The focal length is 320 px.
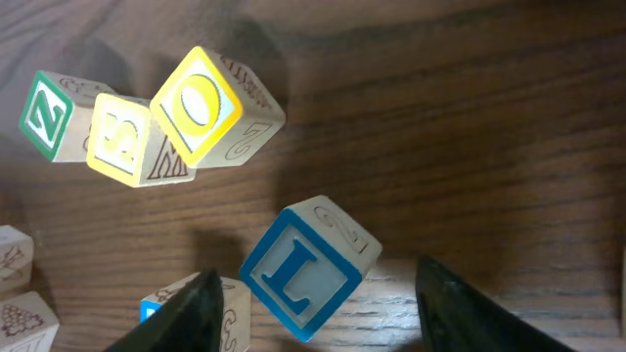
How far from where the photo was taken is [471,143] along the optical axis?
0.328 feet

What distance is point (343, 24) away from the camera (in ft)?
0.37

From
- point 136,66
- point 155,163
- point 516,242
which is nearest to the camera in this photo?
point 516,242

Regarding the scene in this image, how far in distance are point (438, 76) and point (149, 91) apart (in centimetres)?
12.8

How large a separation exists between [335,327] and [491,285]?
5.7 centimetres

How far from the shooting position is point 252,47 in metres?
0.13

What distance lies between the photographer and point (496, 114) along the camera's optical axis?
9.7 centimetres

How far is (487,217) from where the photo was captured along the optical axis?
9.9 centimetres

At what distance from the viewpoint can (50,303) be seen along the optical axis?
190 mm

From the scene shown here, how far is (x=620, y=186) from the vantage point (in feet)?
0.28

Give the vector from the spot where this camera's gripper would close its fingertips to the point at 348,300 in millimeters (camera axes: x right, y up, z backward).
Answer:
(15, -12, -23)

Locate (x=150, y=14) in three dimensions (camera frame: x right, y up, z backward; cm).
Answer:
(-7.5, 7.5, -14.8)

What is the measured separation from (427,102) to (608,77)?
47mm

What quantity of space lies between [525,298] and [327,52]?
0.10 m

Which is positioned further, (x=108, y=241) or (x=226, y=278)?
(x=108, y=241)

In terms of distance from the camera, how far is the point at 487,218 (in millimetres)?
99

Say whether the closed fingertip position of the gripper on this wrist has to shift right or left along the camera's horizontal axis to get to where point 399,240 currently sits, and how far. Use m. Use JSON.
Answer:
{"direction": "right", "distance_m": 0.031}

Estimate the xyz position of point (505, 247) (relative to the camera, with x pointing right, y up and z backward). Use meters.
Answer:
(0.061, -0.023, -0.098)

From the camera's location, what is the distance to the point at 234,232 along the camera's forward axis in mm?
136

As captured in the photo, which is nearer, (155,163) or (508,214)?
(508,214)

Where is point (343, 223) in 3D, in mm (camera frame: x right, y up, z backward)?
(11, -16, -105)

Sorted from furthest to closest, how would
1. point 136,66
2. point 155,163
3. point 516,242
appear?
1. point 136,66
2. point 155,163
3. point 516,242

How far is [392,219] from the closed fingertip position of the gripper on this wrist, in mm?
38

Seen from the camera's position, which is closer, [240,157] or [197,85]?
[197,85]

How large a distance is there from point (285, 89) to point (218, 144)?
3.7 centimetres

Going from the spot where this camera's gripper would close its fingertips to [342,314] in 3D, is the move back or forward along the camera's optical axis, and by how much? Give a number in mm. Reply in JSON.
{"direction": "forward", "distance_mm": 24}

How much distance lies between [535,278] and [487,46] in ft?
0.24
